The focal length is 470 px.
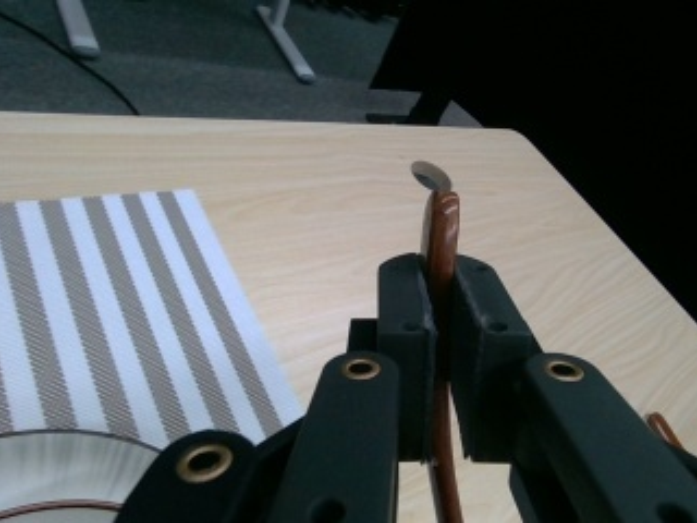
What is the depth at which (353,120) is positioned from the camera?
1.883m

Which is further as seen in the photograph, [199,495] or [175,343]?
[175,343]

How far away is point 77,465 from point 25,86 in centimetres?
147.3

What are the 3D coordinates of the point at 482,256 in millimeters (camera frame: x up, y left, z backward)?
(5, -129, -445)

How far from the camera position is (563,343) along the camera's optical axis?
40.8 cm

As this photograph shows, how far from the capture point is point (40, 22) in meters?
1.542

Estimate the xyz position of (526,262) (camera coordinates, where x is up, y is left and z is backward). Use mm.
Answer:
(-1, -180, -466)

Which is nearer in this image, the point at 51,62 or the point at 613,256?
the point at 613,256

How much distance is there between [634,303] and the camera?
49.8cm

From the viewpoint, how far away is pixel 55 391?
241 millimetres

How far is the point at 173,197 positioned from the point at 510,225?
33.7 centimetres

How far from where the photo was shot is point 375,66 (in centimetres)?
229.4

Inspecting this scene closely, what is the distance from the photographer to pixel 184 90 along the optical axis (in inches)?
62.92

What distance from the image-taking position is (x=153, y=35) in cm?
173.2

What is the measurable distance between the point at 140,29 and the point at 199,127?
63.53 inches

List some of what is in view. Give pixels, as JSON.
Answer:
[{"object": "handle", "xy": [443, 223]}]

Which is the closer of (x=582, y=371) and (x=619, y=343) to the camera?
(x=582, y=371)

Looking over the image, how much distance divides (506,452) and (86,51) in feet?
5.781
